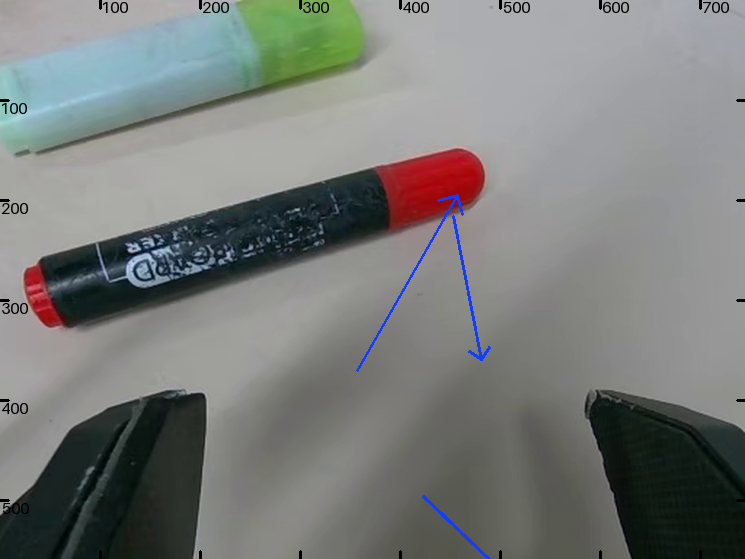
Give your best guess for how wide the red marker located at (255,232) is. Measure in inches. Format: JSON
{"estimate_in": 0.7}
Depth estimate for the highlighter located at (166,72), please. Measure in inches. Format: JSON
{"estimate_in": 6.2}
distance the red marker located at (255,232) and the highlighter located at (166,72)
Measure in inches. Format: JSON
{"estimate_in": 2.3}
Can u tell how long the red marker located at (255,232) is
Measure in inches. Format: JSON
{"estimate_in": 4.7}
